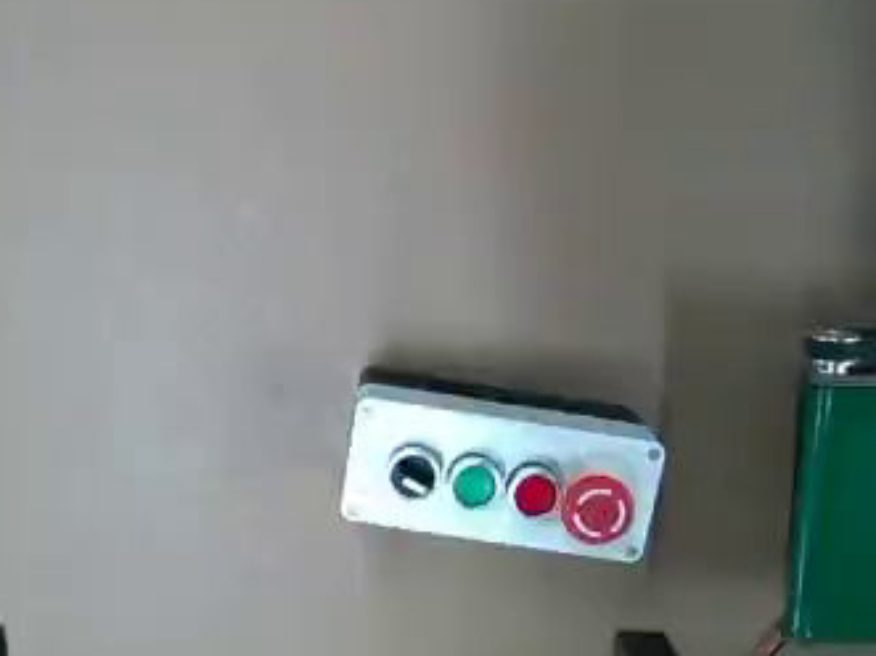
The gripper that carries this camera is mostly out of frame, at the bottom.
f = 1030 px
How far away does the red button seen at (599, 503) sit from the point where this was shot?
54.2 centimeters
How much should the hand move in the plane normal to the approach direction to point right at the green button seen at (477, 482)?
5.8 centimeters to the right and 9.0 centimeters down
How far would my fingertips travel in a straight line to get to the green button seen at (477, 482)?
40.3 centimeters
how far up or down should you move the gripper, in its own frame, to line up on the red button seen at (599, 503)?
9.8 centimeters down
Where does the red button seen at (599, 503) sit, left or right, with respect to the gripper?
Right
